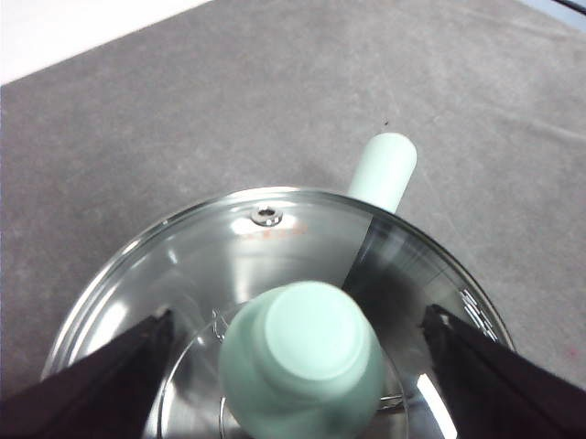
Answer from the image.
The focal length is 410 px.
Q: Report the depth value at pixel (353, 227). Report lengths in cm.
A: 18.4cm
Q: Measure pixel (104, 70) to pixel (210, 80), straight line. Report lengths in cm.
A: 10.7cm
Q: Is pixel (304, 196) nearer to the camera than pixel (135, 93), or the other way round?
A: pixel (304, 196)
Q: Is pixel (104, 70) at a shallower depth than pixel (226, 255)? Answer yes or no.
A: no
